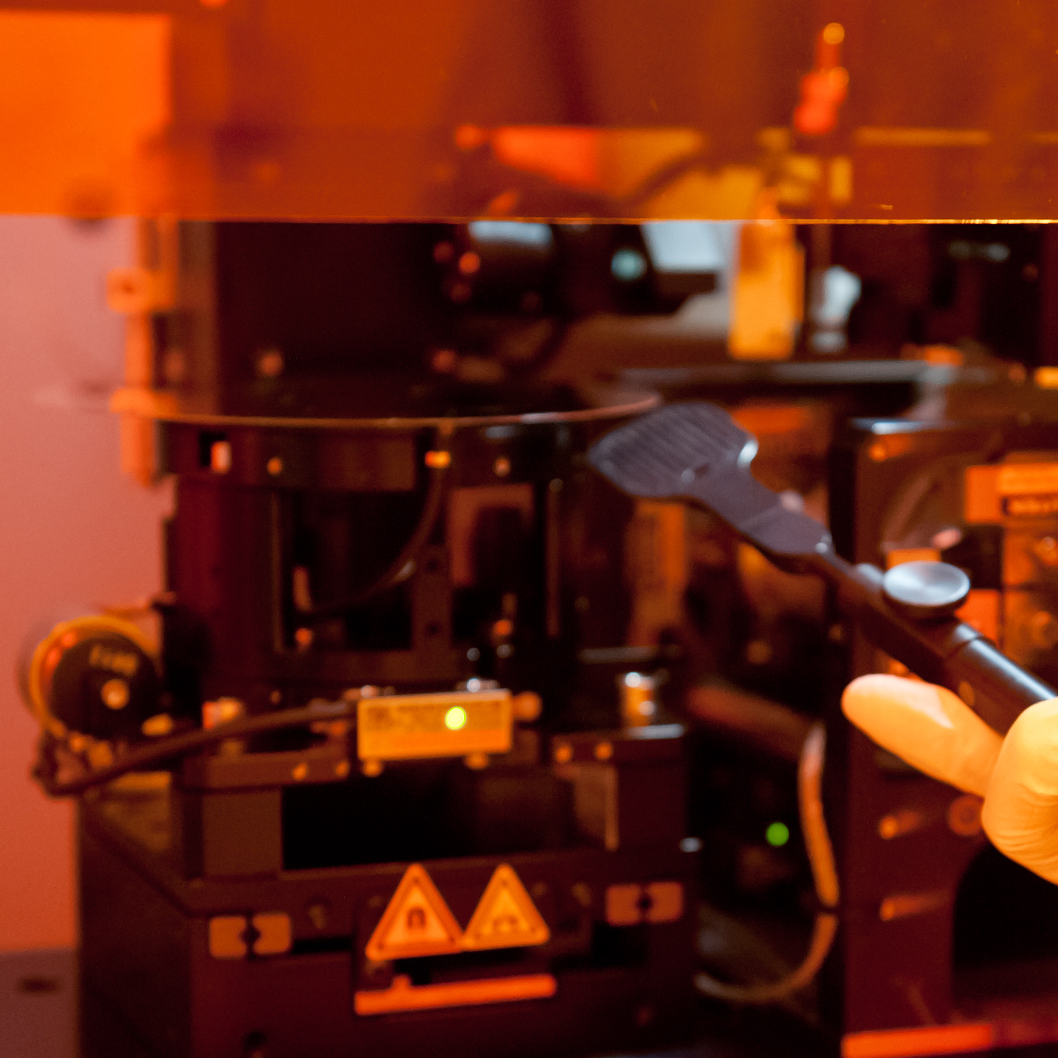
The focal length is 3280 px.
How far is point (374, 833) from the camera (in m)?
0.79
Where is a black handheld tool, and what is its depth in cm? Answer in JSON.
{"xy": [808, 548], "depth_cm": 69.4}
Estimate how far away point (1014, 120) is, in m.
0.58
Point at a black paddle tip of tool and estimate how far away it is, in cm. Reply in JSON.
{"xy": [675, 452], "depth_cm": 73.0}
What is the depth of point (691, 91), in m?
0.56
